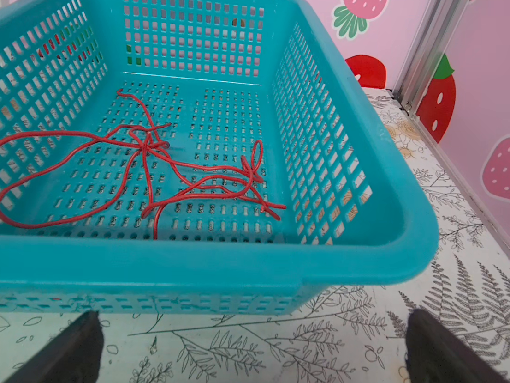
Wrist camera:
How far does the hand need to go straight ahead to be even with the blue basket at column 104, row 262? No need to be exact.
approximately 1 centimetre

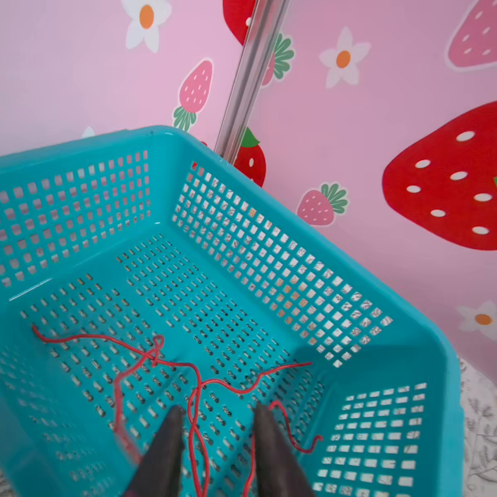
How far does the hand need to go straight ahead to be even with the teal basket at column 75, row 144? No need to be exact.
approximately 20 centimetres

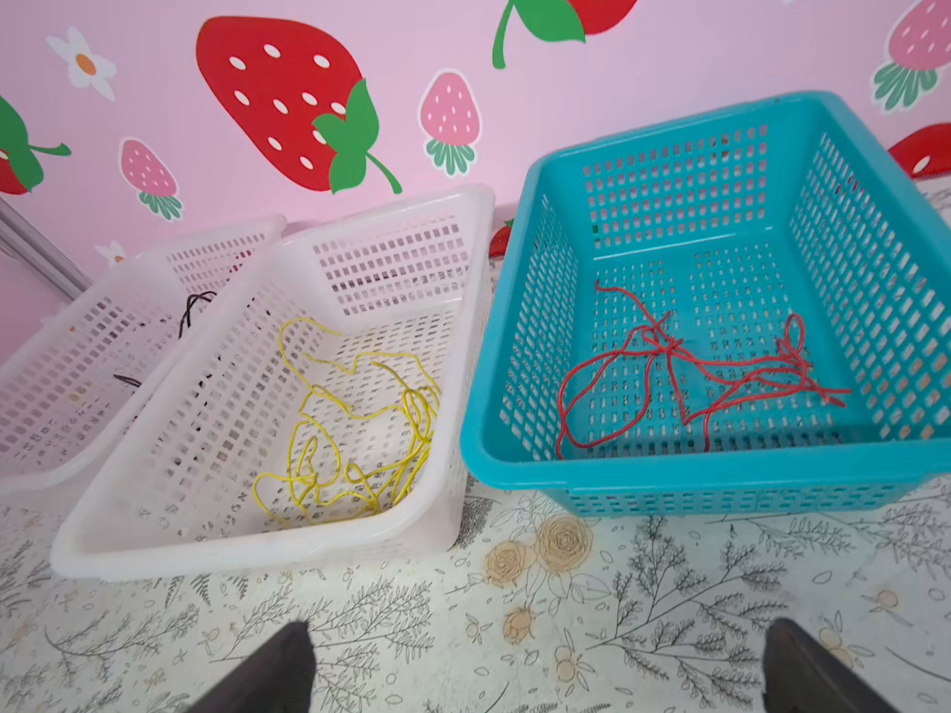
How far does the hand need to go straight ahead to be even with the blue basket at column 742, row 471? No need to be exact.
approximately 9 centimetres

